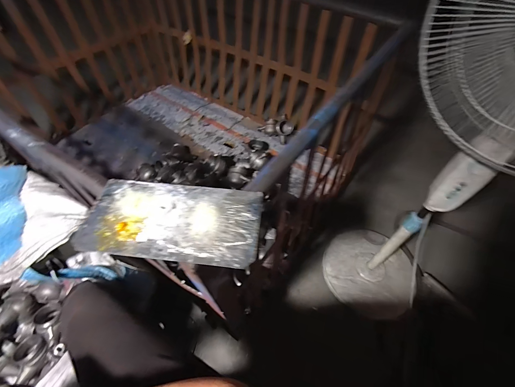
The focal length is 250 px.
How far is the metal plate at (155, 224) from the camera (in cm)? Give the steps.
Opposite edges: (73, 233), (257, 254)
Real size ≈ 25.5 cm
Size in the image = √((257 - 73)² + (254 - 233)²) = 185 px
Depth = focal length · real size / size in the image = 250 · 25.5 / 185 = 34.5 cm
